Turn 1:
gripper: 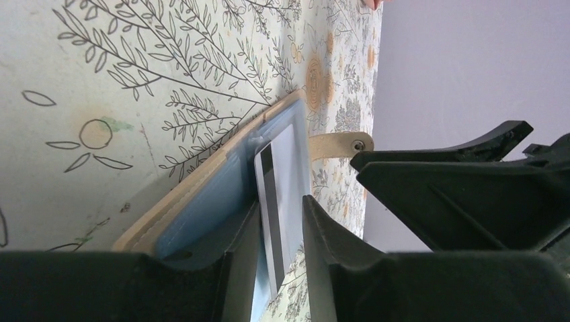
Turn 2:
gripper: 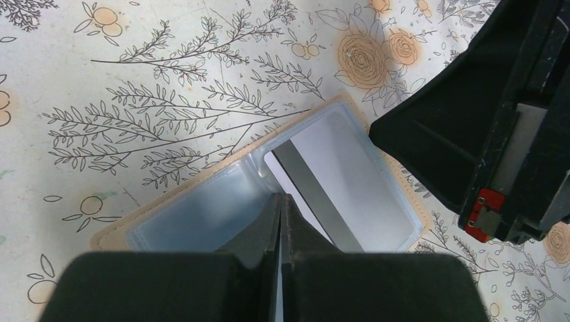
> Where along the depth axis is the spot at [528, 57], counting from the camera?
3.4 inches
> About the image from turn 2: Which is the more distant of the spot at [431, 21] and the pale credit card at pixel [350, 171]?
the spot at [431, 21]
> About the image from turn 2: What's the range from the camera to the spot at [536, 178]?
3.2 inches
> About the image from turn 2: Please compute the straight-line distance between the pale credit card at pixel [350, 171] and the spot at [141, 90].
4.8 inches
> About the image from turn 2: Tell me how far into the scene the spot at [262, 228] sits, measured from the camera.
3.8 inches
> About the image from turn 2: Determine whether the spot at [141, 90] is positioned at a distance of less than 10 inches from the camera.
yes
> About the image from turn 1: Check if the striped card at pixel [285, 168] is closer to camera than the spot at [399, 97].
yes
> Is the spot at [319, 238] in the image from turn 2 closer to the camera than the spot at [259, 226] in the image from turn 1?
yes
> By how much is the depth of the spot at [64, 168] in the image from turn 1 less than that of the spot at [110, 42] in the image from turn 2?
2.9 inches
